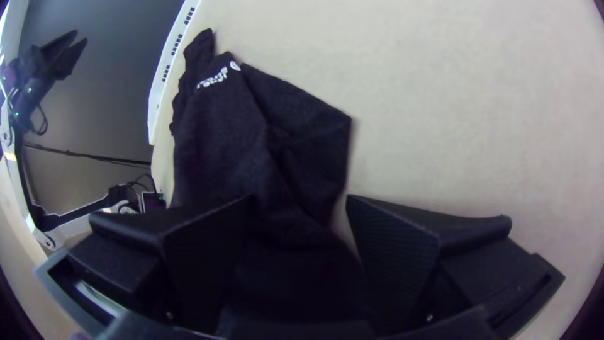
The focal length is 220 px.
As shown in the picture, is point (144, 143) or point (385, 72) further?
point (144, 143)

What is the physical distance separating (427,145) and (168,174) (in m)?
0.463

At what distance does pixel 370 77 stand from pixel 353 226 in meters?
0.083

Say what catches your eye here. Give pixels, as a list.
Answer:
- dark cloth [219,132]

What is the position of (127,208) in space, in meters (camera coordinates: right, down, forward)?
(-0.358, 0.130, 0.319)

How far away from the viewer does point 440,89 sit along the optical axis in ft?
0.296

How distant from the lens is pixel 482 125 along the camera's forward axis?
0.074m

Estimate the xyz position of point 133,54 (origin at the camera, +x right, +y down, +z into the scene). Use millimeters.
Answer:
(-1038, -553, 939)

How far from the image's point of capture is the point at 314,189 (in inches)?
4.53

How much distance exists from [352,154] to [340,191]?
22 millimetres

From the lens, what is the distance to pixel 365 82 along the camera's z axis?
0.393 ft

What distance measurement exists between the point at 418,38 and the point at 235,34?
227 millimetres

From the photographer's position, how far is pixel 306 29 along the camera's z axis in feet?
0.518

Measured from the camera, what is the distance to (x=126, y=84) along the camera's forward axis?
3.262 feet

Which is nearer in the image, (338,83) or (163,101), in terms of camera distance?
(338,83)

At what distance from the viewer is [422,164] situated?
94 millimetres

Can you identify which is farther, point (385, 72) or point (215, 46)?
point (215, 46)

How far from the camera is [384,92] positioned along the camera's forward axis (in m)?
0.111
